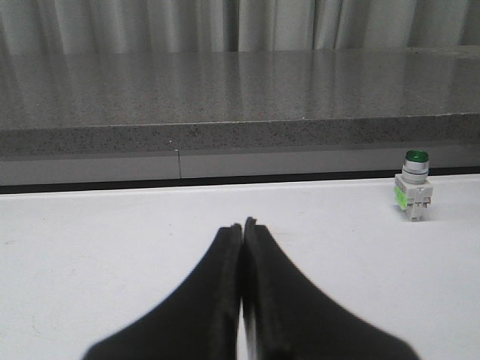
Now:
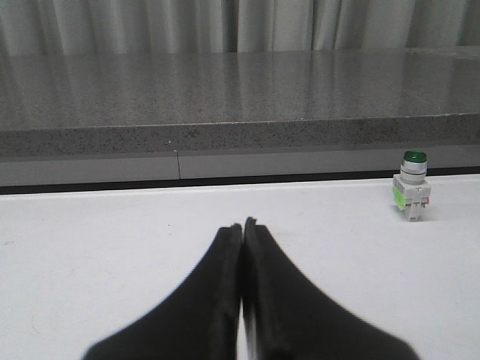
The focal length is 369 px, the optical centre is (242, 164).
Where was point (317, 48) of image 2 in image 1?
[318, 47]
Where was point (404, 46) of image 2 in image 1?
[405, 45]
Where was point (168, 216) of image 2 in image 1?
[169, 216]
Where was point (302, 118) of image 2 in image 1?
[303, 117]
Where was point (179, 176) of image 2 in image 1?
[180, 175]
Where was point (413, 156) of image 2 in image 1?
[415, 156]
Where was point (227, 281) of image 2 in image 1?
on the gripper
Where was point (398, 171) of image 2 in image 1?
[400, 171]
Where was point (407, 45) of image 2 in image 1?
[408, 45]
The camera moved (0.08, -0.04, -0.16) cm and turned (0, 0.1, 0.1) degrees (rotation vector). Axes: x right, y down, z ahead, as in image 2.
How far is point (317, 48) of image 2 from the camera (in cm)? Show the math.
In image 1: (318, 47)
Lens distortion: small
With the camera's turn undone = (318, 47) rotated by (0, -0.1, -0.1) degrees = (317, 47)
Shift in y = 47 - 48 = -1 px, too small to triangulate
Depth by eye ~ 107.0 cm
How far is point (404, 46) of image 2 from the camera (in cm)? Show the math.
In image 1: (405, 45)
Lens distortion: small
With the camera's turn undone = (405, 45) rotated by (0, -0.1, -0.1) degrees = (404, 45)
Shift in y = 45 - 46 = -1 px, too small to triangulate
Depth by eye ~ 109.7 cm
